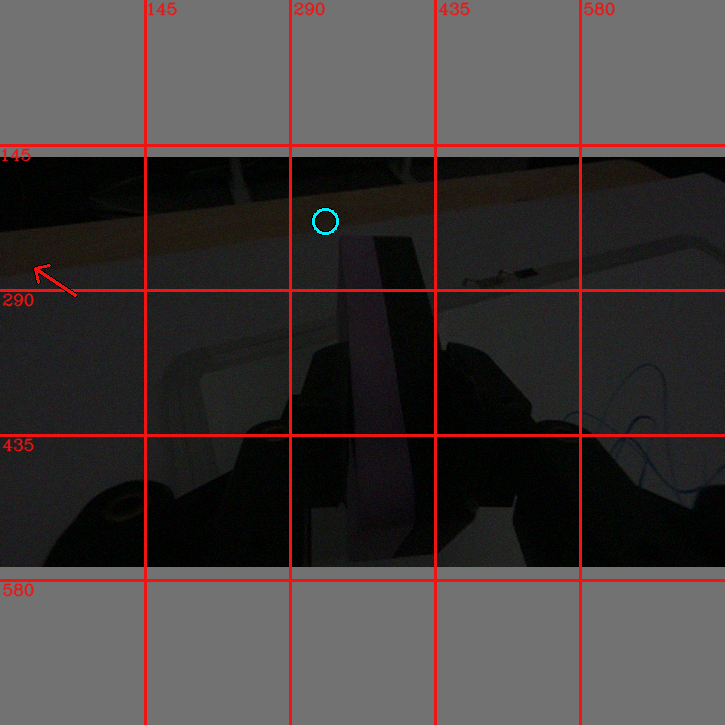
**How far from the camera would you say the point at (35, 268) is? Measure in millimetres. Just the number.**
284

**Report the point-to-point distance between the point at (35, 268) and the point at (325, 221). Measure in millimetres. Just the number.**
236

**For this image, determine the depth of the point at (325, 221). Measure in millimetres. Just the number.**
351

